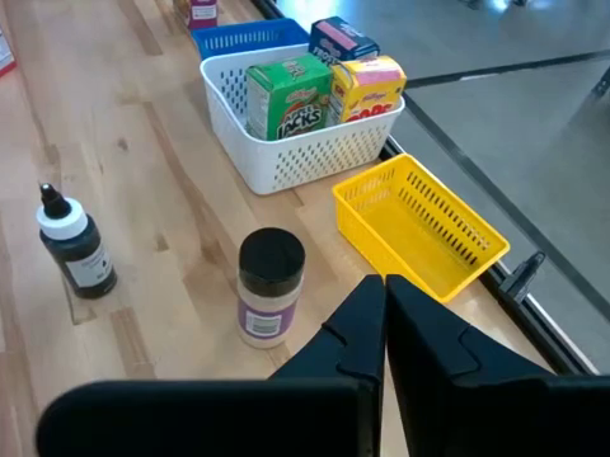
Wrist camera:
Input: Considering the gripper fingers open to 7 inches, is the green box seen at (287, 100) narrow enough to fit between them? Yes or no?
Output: yes
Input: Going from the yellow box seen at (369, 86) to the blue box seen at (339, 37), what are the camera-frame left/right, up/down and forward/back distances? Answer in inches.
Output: 1.2 to the left, 2.4 up and 0.9 forward
